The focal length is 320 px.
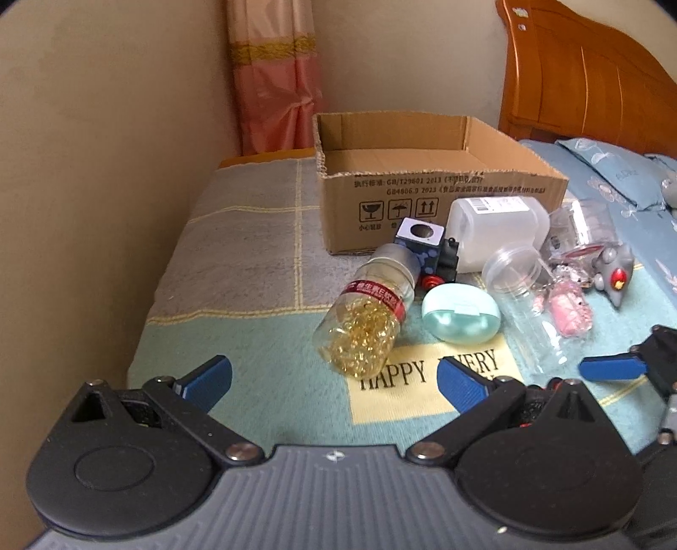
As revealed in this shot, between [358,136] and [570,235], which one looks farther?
[358,136]

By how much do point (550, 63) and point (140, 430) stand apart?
4.367 feet

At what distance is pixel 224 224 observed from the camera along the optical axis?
32.1 cm

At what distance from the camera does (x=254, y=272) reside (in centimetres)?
26.6

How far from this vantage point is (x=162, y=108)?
14.15 inches

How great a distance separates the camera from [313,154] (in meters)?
0.460

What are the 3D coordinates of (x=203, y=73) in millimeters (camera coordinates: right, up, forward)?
(-270, 427, 498)

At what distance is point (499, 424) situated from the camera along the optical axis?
0.073 meters

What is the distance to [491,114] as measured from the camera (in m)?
1.020

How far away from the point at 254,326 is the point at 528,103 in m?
1.144

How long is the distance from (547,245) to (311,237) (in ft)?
0.759

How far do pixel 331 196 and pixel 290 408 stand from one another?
15.5 cm

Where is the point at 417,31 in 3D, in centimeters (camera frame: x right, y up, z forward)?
(28.7, 87.9, 81.5)

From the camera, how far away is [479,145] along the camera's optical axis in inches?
16.17

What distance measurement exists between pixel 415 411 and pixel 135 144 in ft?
1.338

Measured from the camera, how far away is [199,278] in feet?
0.858

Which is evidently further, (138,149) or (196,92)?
(196,92)

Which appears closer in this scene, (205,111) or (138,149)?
(138,149)

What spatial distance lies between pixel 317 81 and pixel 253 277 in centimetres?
75.4

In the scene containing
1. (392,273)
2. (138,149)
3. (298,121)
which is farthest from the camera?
(298,121)

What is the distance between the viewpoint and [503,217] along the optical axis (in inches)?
8.66

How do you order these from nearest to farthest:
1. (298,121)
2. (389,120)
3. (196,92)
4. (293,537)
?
(293,537), (389,120), (196,92), (298,121)

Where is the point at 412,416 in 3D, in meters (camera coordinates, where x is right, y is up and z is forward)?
(0.046, -0.080, 0.173)
